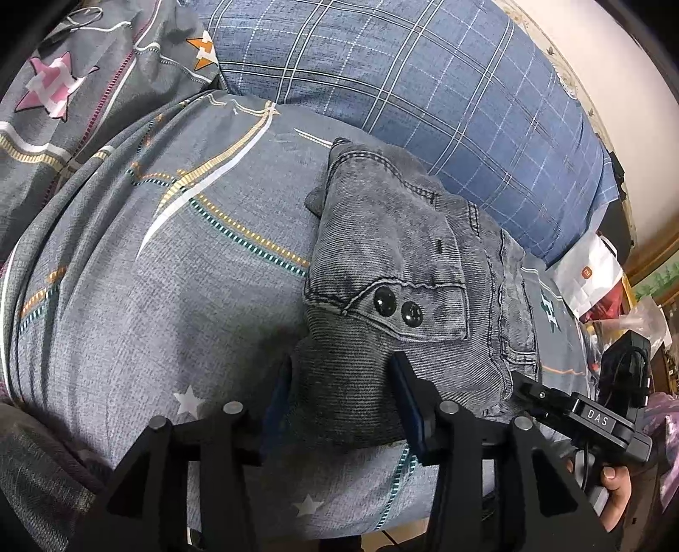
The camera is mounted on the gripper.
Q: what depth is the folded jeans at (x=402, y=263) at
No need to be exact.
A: 144 mm
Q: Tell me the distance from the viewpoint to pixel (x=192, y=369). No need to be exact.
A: 126 mm
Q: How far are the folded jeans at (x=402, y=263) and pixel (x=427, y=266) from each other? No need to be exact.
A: 22 mm
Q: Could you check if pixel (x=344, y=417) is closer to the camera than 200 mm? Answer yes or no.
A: yes
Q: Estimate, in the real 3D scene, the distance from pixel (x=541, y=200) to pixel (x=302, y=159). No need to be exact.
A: 578 mm
